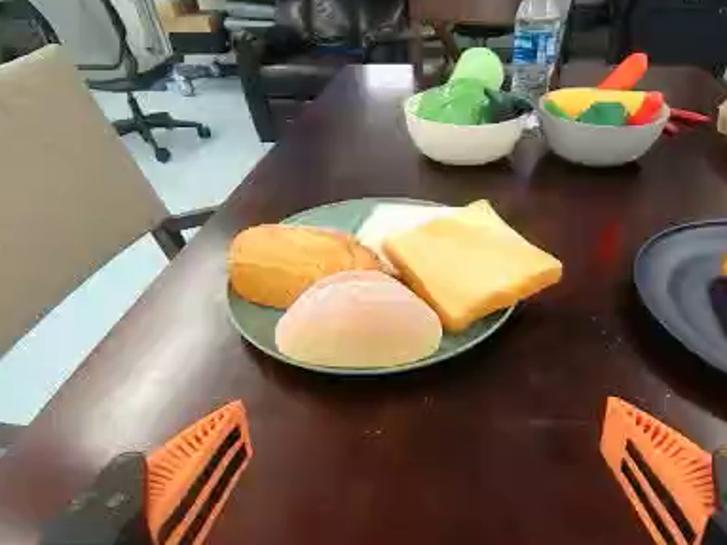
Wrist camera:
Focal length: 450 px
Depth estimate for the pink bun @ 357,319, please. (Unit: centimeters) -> 28.9 cm.
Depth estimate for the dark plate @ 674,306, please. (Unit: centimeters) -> 37.6 cm.
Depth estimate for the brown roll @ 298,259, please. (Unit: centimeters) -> 34.8 cm.
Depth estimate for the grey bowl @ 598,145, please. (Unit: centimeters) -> 56.1 cm.
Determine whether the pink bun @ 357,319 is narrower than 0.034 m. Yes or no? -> No.
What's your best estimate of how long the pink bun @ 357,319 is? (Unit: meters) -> 0.108 m.
